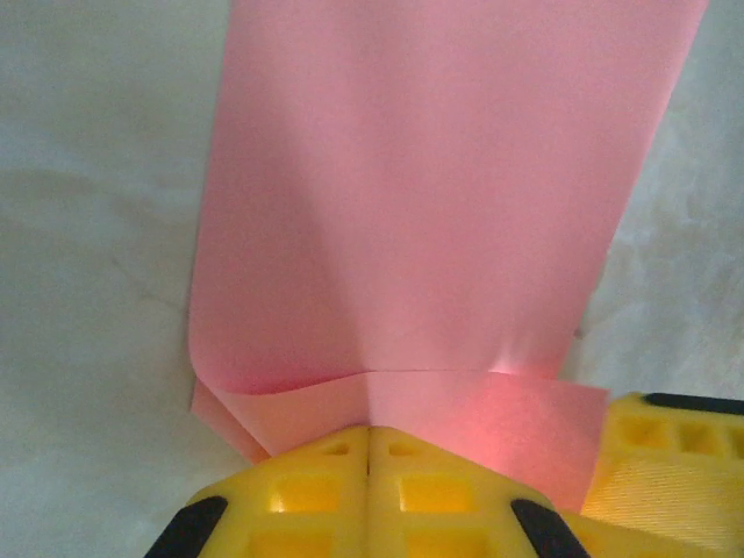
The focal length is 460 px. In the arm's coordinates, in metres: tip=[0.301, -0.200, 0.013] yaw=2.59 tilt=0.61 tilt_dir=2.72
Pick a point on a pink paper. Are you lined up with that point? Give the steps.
Pink paper: pixel (424, 165)
Where the gripper would land, going straight down: (364, 446)
Gap right in the image ≈ 0.011 m
Gap up in the image ≈ 0.056 m
Image right, in the arm's axes = (cos(yaw), sin(yaw)) = (cos(2.59), sin(2.59)) = (-0.852, 0.524)
Image up, in the arm's axes = (-sin(yaw), cos(yaw)) = (-0.524, -0.852)
Move = gap right · image right + gap up · image up = 0.011 · (-0.852, 0.524) + 0.056 · (-0.524, -0.852) = (-0.039, -0.042) m
Target = tip + move = (0.301, -0.200) + (-0.039, -0.042) = (0.262, -0.242) m
Distance to move = √((-0.039)² + (-0.042)²) = 0.057 m
Lined up (within 0.02 m)? 0.057 ≥ 0.02, so no
